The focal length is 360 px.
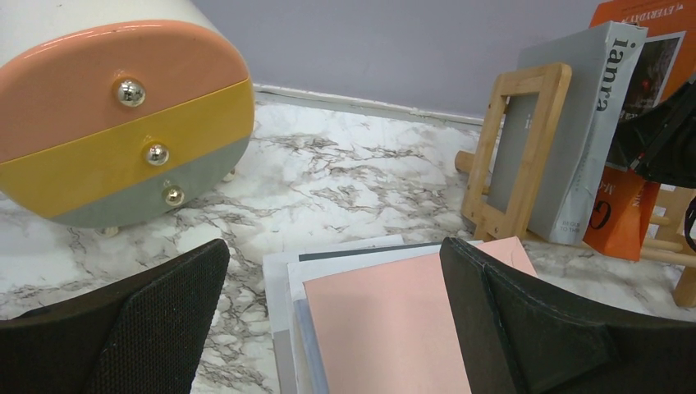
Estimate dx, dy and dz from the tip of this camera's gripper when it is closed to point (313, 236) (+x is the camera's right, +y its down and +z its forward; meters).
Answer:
(-0.043, 0.029, 0.327)

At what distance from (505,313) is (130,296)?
93 mm

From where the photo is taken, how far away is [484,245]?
9.49 inches

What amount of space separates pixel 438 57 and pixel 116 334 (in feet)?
1.889

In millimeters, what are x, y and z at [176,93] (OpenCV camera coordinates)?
(-153, -95, 311)

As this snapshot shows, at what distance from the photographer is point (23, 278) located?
382mm

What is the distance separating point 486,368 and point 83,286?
1.457 ft

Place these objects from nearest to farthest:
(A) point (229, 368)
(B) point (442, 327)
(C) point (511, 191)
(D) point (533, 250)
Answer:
(B) point (442, 327) < (A) point (229, 368) < (C) point (511, 191) < (D) point (533, 250)

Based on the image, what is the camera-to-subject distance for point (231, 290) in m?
0.419

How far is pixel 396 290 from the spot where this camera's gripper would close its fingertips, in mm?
78

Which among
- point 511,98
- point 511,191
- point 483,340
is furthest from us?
point 511,98

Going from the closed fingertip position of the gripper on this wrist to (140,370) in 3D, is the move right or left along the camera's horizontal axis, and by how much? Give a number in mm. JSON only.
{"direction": "left", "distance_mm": 44}

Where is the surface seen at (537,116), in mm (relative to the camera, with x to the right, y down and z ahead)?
(202, -93, 383)

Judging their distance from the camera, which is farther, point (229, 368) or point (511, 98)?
point (511, 98)

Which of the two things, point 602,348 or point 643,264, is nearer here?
point 602,348

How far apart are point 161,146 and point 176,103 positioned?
0.046 m

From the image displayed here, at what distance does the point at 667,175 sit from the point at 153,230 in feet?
1.787

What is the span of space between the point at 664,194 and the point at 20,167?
827 millimetres

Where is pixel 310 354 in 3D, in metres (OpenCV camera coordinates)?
(-0.023, 0.087, 0.202)

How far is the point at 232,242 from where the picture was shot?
449 millimetres

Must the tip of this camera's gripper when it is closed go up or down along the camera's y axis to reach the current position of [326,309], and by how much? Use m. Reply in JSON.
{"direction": "down", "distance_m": 0.041}

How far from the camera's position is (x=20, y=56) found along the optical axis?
22.8cm

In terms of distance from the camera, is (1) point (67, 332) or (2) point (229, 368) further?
(2) point (229, 368)

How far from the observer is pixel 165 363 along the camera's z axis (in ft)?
0.321

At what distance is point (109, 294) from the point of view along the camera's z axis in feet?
0.288

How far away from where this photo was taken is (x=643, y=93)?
1.150 ft

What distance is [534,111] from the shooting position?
424 mm
